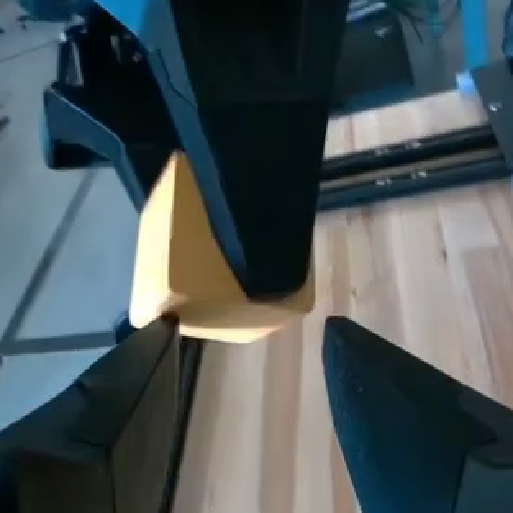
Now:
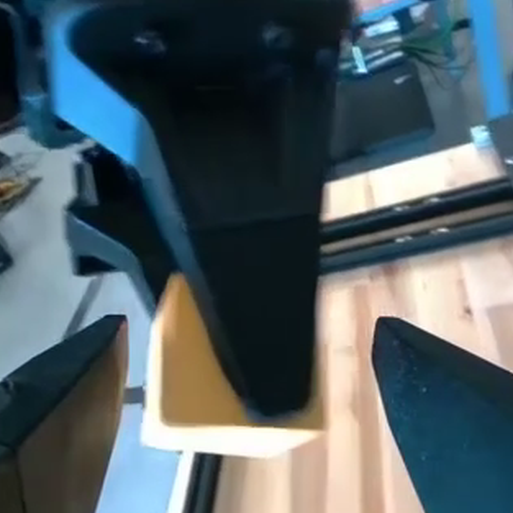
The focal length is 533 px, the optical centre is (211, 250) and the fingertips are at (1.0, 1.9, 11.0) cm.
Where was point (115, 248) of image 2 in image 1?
[104, 134]
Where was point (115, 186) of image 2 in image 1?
[104, 71]
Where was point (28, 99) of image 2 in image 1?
out of view
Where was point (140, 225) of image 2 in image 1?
[133, 110]
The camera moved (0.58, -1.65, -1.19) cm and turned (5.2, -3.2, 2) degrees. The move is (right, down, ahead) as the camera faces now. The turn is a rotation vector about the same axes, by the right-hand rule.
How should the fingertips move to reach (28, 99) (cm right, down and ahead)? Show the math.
In image 1: out of view, so can't triangulate
Estimated depth ≈ 14.8 cm
Right of the camera = (x − centre x) × depth ÷ focal length = (28 − 211) × 14.8 ÷ 533 = -5.1 cm
Down from the camera = (y − centre y) × depth ÷ focal length = (99 − 250) × 14.8 ÷ 533 = -4.2 cm
Offset = (right, down, depth) − fingertips = (-5.1, -4.2, 14.8) − (1.0, 1.9, 11.0) = (-6.1, -6.1, 3.8) cm
Between the fingers? no
